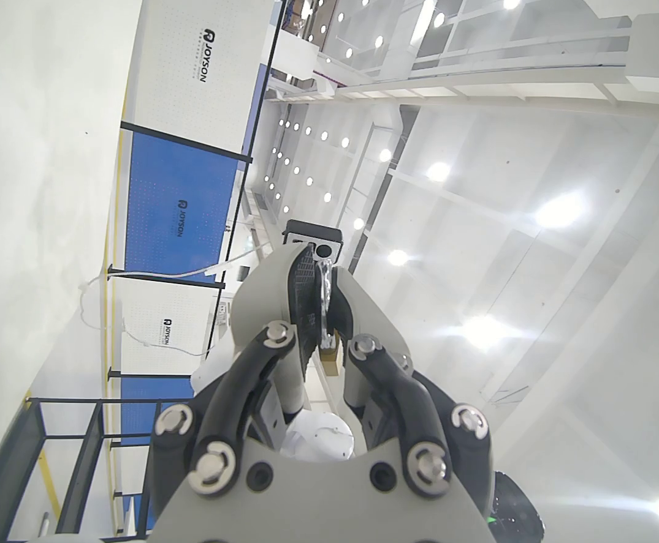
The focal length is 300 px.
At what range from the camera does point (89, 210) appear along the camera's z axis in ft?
1.35

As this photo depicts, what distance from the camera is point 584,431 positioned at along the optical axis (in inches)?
187.81

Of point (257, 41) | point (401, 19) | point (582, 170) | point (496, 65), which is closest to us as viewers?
point (257, 41)

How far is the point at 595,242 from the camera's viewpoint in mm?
5059

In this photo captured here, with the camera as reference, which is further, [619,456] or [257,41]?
[619,456]

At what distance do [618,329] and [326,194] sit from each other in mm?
9984

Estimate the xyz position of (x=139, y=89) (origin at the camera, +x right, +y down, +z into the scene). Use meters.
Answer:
(-1.593, -1.525, 2.357)

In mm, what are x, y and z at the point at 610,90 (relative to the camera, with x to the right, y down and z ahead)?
(4302, -2766, 4128)

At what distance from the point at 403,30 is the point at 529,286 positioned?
8503 mm

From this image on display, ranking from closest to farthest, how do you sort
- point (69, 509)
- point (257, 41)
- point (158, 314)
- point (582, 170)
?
point (69, 509)
point (257, 41)
point (158, 314)
point (582, 170)

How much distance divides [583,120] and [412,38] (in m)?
5.78

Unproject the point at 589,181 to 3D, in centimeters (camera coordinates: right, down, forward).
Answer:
(481.5, -167.0, 520.7)

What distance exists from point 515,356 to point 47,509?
24.189 feet

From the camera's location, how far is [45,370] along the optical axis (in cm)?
179.5

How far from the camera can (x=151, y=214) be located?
283.5cm

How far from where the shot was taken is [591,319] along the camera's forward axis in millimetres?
4879

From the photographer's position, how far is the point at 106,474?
4.01m

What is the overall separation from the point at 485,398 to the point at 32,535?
7510 millimetres

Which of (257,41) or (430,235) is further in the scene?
(430,235)

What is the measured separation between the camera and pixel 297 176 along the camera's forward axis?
1413.2cm

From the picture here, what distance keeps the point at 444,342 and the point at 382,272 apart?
9.593 feet

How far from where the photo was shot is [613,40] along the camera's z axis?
4.55 metres

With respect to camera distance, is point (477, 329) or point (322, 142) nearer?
point (477, 329)
